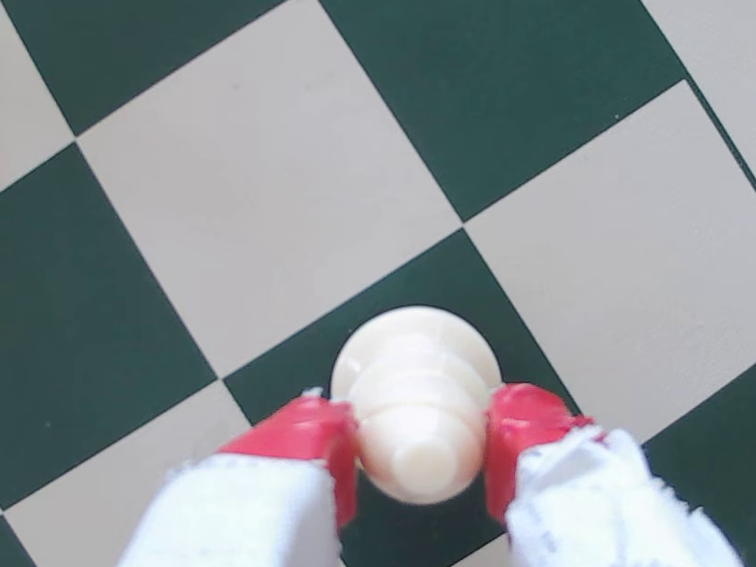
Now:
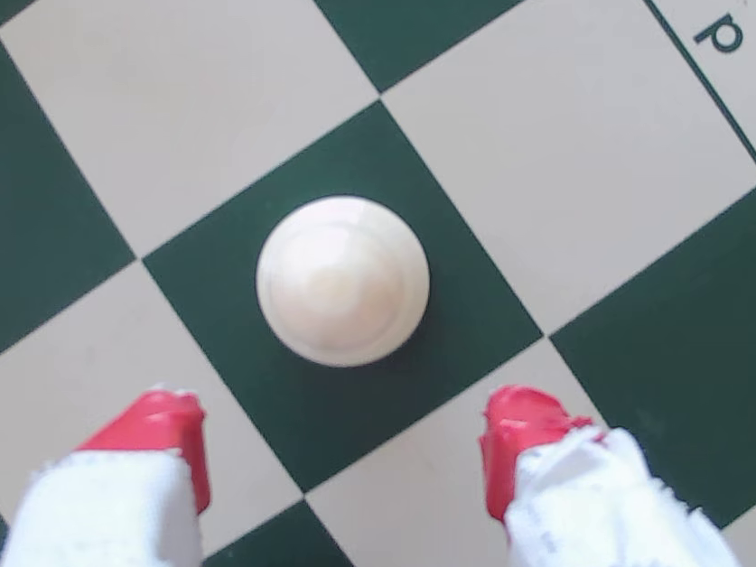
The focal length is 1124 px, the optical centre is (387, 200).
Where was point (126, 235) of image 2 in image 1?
[207, 353]
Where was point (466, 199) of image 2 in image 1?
[544, 327]
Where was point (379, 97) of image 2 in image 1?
[462, 226]
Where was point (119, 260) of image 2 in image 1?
[200, 379]
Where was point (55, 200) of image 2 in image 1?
[135, 315]
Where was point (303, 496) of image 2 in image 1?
out of view
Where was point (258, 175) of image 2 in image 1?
[341, 299]
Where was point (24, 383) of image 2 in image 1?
[100, 492]
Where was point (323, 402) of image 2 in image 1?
[398, 519]
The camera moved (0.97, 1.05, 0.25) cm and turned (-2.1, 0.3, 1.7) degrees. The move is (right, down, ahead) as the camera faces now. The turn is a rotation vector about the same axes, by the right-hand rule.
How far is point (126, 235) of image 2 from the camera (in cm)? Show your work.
Match in image 1: (207, 353)
Lens distortion: small
Without the rotation = (207, 353) rotated by (2.1, -0.3, -1.7) degrees = (206, 317)
Shift in y = 317 - 235 = 82 px
Pixels from centre = 317 - 200 = 117 px
Depth = (focal length * move down - pixels from centre * move ahead) / shift = (1124 * 1.05 - 117 * 0.25) / 82 = (1180.2 - 29.25) / 82 = 1150.95 / 82 = 14.0 cm
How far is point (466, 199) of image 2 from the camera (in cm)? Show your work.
Match in image 1: (544, 327)
Lens distortion: small
Without the rotation = (544, 327) rotated by (2.1, -0.3, -1.7) degrees = (541, 281)
Shift in y = 281 - 199 = 82 px
Pixels from centre = 281 - 200 = 81 px
Depth = (focal length * move down - pixels from centre * move ahead) / shift = (1124 * 1.05 - 81 * 0.25) / 82 = (1180.2 - 20.25) / 82 = 1159.95 / 82 = 14.1 cm
